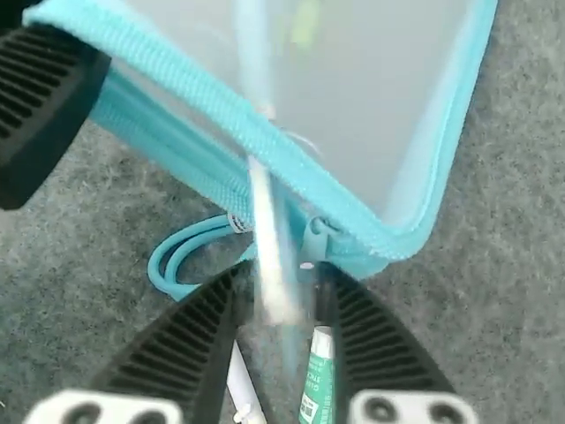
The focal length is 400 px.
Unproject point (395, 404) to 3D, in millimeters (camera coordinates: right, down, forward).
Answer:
(20, 37, 76)

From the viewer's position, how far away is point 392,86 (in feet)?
0.749

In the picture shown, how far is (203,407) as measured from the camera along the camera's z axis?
3.24 inches

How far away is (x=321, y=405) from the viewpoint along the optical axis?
0.203m

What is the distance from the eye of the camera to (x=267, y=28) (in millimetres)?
217

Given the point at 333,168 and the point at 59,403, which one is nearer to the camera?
the point at 59,403

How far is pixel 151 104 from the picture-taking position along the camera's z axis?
0.116 metres

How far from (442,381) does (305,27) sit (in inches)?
7.74

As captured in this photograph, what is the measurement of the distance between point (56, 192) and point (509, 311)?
0.839ft

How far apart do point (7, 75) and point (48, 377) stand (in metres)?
0.186

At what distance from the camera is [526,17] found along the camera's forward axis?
0.752ft

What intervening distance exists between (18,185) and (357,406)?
8.5 cm

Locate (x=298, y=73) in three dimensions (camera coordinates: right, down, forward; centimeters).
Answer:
(0.5, -7.7, 22.1)

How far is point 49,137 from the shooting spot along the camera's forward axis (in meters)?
0.089

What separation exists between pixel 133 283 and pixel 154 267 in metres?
0.017

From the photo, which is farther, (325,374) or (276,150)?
(325,374)

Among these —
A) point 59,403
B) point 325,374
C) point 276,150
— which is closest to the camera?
point 59,403

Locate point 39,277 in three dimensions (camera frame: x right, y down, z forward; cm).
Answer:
(-13.4, 3.5, 21.3)

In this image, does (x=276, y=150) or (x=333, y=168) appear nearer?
(x=276, y=150)

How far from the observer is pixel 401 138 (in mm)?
228

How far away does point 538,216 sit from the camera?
225mm

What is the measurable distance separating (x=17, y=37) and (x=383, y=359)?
10.9cm

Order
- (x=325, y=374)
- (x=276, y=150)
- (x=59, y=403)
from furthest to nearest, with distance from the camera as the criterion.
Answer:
(x=325, y=374) > (x=276, y=150) > (x=59, y=403)
